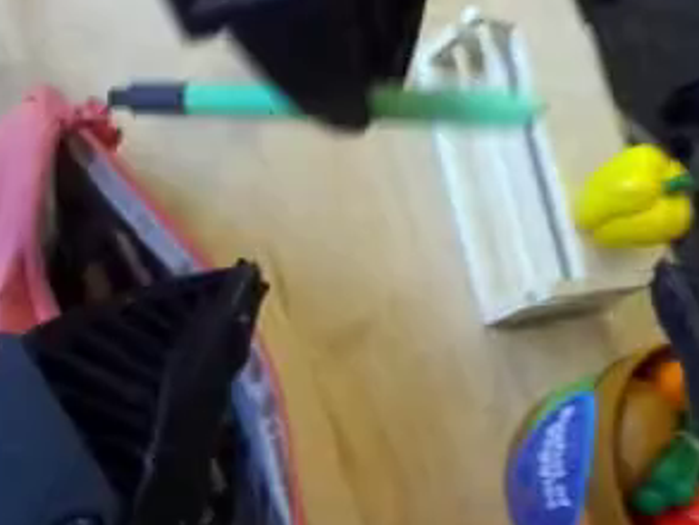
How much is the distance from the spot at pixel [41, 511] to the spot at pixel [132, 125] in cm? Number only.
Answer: 37.1
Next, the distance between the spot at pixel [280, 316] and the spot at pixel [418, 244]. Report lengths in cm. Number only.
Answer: 10.4
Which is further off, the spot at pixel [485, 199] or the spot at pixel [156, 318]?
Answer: spot at pixel [485, 199]
